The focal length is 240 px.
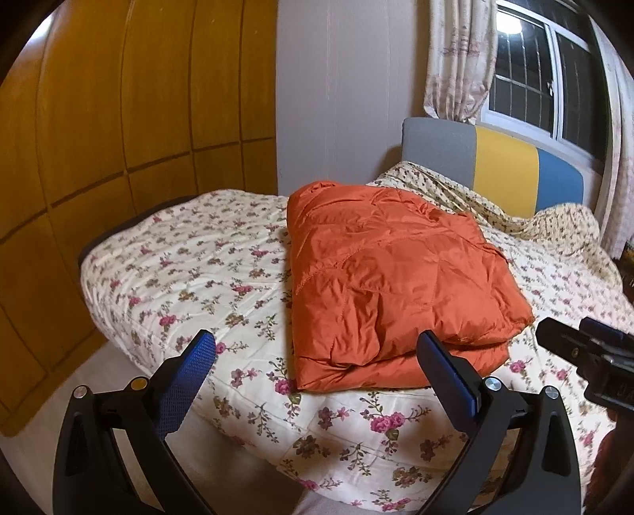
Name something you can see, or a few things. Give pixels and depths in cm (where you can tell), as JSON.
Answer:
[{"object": "wooden wardrobe wall", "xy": [99, 138]}, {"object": "orange quilted jacket", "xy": [392, 277], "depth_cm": 20.7}, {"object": "floral bedspread", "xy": [190, 269], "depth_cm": 39.8}, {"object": "curtain", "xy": [459, 59]}]

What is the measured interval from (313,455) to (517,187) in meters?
1.330

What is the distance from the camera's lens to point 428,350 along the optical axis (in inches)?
3.69

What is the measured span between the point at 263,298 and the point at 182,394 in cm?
26.5

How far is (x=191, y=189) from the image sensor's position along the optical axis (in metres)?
1.133

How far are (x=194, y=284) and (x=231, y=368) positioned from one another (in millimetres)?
181

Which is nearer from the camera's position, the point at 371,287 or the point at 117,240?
the point at 371,287

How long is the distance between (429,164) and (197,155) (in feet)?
3.923

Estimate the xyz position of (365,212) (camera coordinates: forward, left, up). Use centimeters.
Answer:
(30.3, -6.2, 6.8)

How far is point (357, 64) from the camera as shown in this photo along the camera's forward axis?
117.1 centimetres

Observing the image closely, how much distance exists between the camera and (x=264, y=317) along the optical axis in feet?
0.986

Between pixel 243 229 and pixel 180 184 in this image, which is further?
pixel 180 184

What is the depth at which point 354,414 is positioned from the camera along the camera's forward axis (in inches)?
7.74

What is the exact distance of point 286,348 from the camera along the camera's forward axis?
259 mm

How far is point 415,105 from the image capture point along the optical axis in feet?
3.840

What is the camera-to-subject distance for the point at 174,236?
523mm

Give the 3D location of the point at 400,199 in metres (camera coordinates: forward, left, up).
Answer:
(0.361, -0.132, 0.103)

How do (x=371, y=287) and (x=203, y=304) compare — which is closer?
(x=371, y=287)
